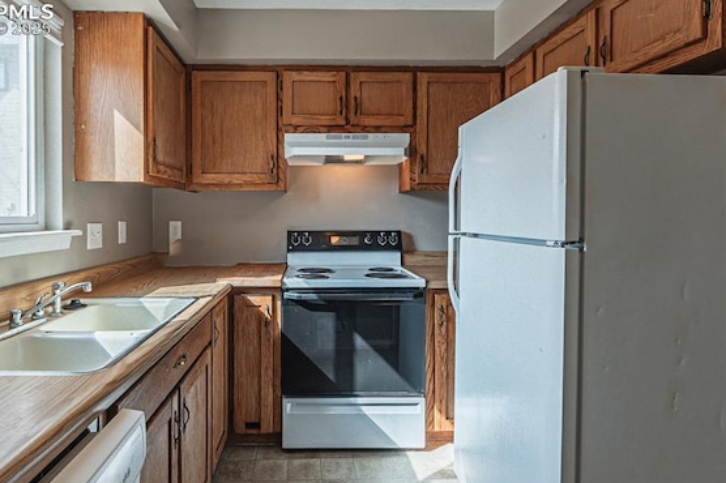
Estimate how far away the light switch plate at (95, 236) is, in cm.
233.6
